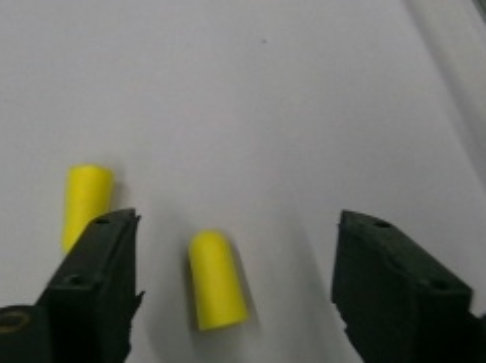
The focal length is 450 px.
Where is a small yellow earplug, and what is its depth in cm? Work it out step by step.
Location: (216, 279)
Endpoints: (207, 229), (225, 326)
Size in pixels = √((225 − 207)² + (326 − 229)²) = 99 px
Actual size ≈ 2.5 cm
Distance from the camera = focal length × actual size / size in pixels = 450 × 2.5 / 99 = 11.4 cm
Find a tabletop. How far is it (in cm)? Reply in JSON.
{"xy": [15, 87], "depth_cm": 13.6}
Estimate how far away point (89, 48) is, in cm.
13.8
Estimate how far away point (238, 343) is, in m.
0.114
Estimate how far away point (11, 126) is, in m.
0.133
